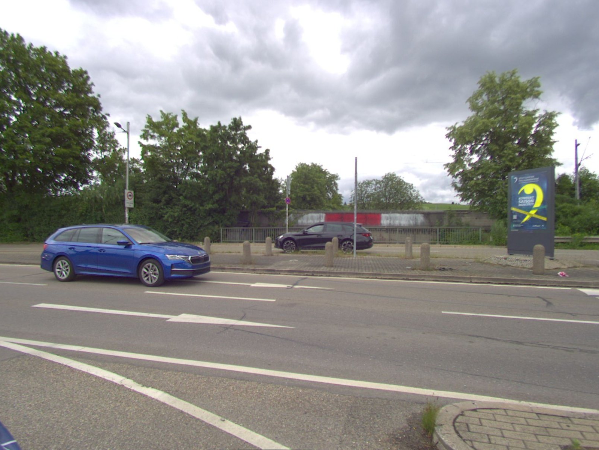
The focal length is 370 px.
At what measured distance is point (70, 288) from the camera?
26.9 ft

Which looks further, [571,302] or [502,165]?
[502,165]

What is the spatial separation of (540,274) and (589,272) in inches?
54.9

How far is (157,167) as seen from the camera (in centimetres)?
2589

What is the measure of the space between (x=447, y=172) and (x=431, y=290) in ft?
58.7

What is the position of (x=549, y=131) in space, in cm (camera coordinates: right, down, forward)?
(1396, -506, 2190)

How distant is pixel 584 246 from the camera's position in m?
20.7

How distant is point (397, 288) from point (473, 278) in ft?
7.22

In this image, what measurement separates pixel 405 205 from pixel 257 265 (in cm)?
4457

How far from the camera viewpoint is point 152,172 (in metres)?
26.0

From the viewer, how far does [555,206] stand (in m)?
11.6

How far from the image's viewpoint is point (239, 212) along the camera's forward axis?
26.7 meters

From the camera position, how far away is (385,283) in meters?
9.26

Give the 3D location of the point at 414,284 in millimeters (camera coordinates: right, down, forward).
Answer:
(2745, 1387, 9212)

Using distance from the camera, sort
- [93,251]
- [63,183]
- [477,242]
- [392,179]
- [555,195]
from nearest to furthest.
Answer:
1. [93,251]
2. [555,195]
3. [477,242]
4. [63,183]
5. [392,179]

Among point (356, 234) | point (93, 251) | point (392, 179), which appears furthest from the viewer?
point (392, 179)

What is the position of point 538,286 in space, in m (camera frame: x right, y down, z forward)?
(5.38, 1.34, 8.84)

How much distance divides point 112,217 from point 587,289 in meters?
26.7

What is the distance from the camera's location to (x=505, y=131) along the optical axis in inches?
877

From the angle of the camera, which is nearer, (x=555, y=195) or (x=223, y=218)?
(x=555, y=195)

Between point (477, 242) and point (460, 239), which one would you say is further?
point (460, 239)

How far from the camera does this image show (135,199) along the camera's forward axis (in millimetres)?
27279

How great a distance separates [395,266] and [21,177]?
3018 cm
